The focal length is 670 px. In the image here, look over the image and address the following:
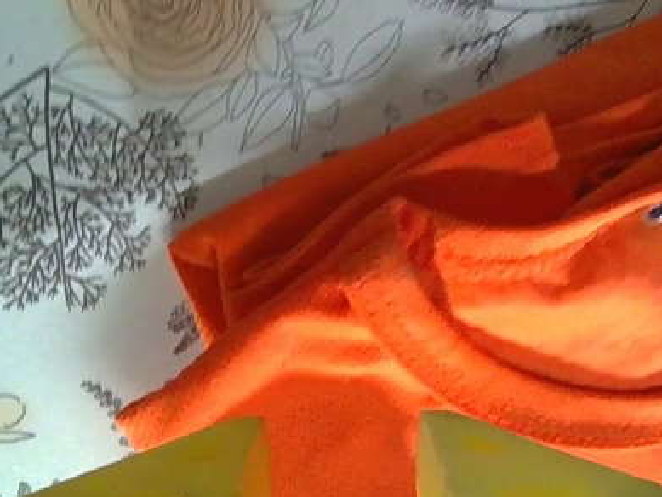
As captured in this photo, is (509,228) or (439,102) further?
(439,102)

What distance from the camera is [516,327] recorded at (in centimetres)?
14.7

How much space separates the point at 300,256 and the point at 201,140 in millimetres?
33

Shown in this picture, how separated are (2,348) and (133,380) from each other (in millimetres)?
27

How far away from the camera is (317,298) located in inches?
5.13

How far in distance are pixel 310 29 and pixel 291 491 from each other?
100 mm

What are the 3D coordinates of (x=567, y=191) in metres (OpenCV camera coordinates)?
(0.054, -0.013, 0.150)

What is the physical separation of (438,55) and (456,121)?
0.065ft

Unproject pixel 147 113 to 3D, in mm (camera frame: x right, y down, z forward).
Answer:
(-38, -28, 134)

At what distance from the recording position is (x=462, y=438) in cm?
8.3

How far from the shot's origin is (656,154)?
0.501 ft

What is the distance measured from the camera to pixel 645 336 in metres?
0.159

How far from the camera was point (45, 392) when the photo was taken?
0.136m

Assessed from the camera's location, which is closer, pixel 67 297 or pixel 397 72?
pixel 67 297

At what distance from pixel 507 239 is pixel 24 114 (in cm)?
9.8

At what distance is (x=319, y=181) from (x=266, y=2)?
0.040 m

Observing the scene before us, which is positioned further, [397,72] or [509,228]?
[397,72]

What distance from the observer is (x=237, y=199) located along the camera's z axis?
0.480 feet

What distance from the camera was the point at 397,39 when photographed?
0.157 m

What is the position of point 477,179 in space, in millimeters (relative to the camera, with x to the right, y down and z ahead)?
(32, -15, 144)

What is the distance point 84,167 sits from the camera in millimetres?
131
